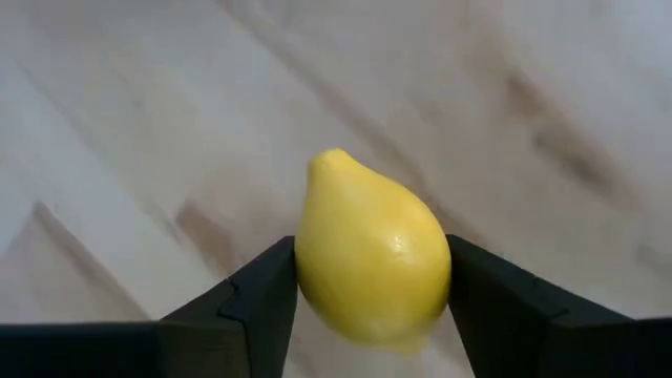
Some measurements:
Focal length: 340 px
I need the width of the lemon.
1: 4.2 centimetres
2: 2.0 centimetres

1

